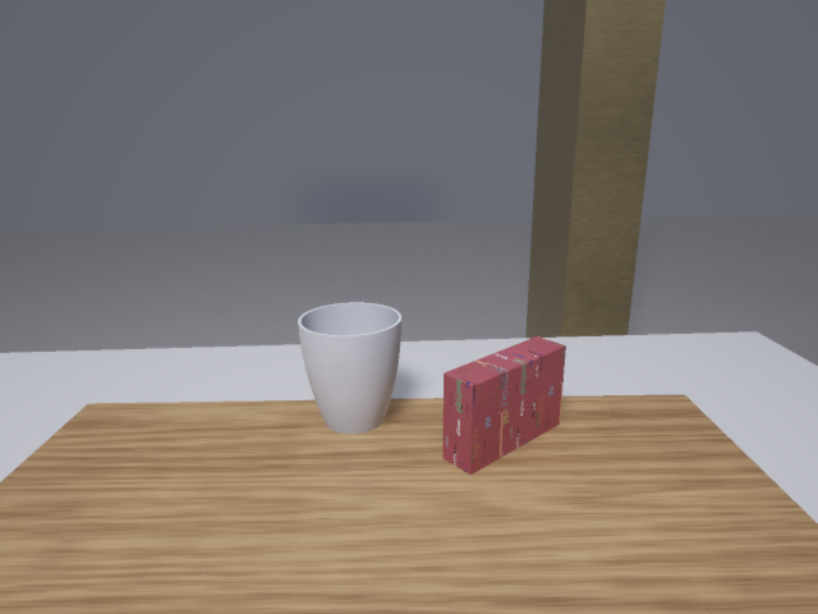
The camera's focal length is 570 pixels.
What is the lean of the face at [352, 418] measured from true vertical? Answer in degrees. 17 degrees
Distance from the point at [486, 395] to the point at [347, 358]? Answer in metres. 0.09 meters
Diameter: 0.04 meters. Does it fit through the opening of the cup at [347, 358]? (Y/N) Y
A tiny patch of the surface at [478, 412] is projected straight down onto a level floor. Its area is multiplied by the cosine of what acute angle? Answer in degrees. 90 degrees
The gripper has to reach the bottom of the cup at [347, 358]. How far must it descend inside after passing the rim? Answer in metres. 0.07 meters
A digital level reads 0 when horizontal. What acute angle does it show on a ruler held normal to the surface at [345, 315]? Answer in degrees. 2 degrees
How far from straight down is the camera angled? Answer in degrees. 72 degrees
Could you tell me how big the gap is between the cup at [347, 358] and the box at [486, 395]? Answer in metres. 0.04 meters
